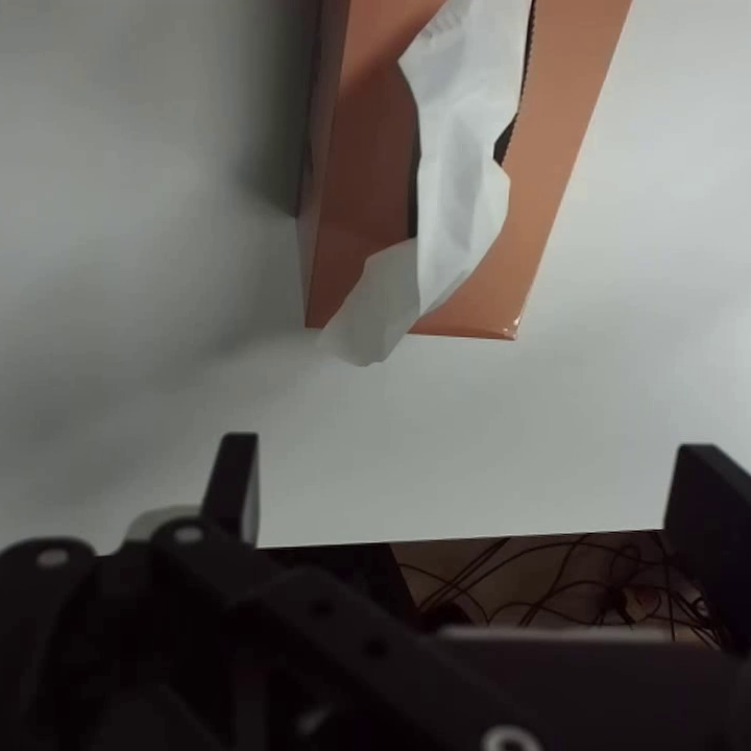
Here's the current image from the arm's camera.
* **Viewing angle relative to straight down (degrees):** 41
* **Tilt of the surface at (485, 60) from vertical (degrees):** 37
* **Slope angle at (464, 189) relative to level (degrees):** 11
